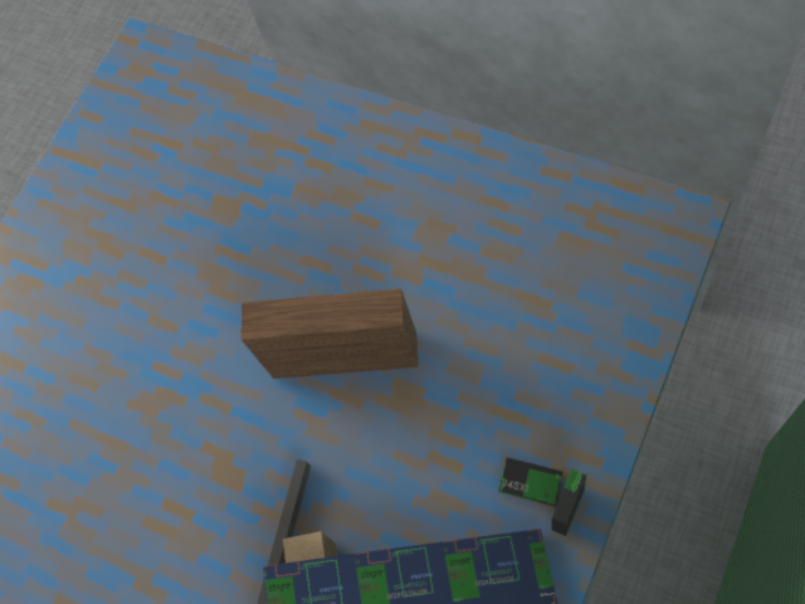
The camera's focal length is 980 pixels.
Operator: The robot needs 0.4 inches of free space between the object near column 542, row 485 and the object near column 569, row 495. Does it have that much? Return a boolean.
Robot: false
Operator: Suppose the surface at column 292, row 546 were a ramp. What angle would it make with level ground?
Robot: 0 deg
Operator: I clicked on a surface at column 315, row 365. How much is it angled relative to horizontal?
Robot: 90 deg
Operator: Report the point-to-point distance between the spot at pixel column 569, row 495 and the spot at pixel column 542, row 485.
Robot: 2.4 inches
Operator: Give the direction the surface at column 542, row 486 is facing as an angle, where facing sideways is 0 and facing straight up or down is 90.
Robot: 90 deg
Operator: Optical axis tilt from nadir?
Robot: 24 deg
